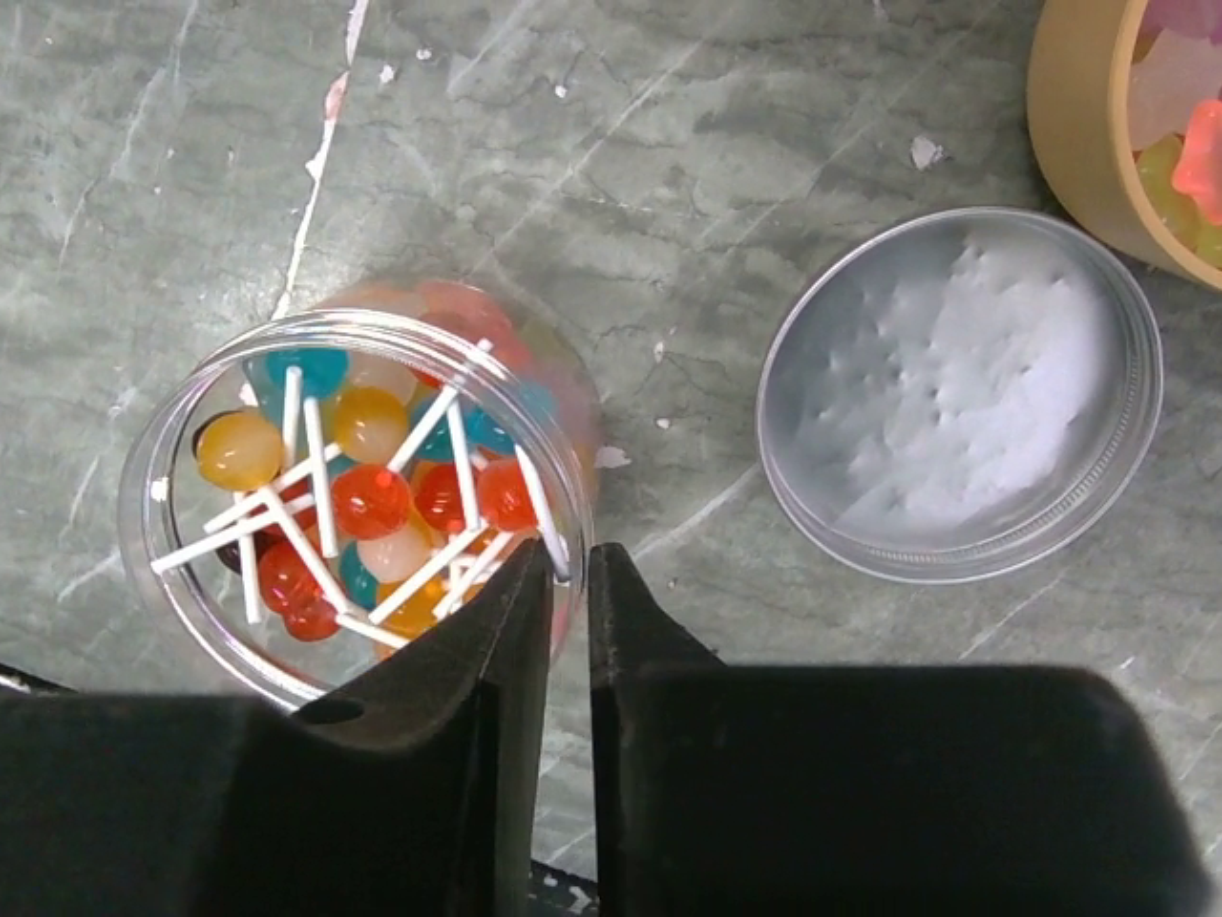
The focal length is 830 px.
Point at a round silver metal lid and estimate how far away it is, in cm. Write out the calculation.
Location: (963, 377)
Endpoints: (762, 461), (1155, 330)
Span in pixels = sqrt((1155 - 762)^2 + (461 - 330)^2) = 414 px
Physical span: about 8.9 cm
Distance from the camera = focal length * physical span / span in pixels = 830 * 8.9 / 414 = 17.8 cm
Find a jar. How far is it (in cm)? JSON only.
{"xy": [384, 323], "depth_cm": 14.3}
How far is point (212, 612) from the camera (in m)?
0.159
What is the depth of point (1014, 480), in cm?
19.5
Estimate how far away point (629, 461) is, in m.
0.200
